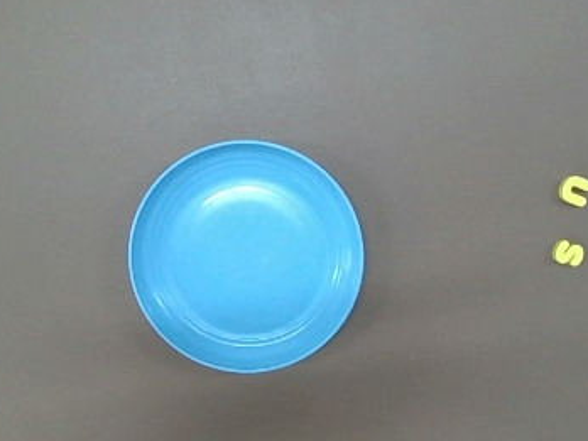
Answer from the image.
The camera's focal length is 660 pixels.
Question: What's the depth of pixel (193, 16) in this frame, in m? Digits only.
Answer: 0.554

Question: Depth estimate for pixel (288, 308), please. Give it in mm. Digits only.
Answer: 569

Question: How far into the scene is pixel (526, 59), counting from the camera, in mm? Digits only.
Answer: 562

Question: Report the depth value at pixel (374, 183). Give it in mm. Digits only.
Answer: 569

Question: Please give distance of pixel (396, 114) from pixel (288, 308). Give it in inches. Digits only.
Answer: 7.5

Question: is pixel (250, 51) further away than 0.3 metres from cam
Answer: Yes

